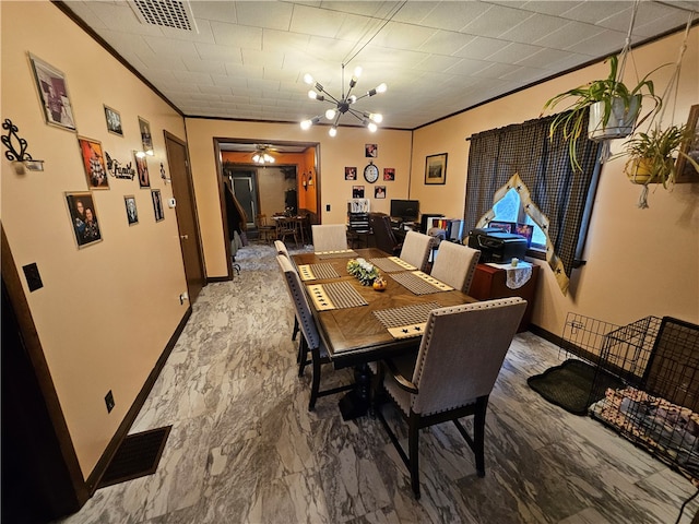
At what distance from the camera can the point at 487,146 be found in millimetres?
3262

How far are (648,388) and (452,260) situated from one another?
5.51ft

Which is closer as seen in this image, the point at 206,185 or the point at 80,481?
the point at 80,481

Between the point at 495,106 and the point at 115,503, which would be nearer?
the point at 115,503

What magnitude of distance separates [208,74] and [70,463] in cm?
297

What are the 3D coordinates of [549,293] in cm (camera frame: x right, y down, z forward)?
(203, 32, 278)

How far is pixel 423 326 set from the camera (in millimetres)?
1479

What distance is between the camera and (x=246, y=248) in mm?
6867

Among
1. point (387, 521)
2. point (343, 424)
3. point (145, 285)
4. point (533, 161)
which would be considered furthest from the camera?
point (533, 161)

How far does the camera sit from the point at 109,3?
1.54 metres

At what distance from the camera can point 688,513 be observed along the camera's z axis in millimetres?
1310

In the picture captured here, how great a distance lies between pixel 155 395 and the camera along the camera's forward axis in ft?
6.84

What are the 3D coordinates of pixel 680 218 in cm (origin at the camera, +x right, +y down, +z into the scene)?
(224, -29, 186)

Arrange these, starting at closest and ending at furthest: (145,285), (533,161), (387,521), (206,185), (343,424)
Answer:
1. (387,521)
2. (343,424)
3. (145,285)
4. (533,161)
5. (206,185)

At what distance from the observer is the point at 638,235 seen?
209 centimetres

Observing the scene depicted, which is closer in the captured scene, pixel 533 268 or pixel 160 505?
pixel 160 505

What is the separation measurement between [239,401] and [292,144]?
12.8 ft

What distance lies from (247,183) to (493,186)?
7.64m

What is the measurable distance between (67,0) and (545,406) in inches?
152

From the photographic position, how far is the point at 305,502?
1.36 metres

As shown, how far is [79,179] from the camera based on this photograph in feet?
4.99

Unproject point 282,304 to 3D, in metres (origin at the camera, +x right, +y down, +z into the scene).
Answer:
(-0.90, 0.56, 3.68)

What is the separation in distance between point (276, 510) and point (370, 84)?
3.44 m
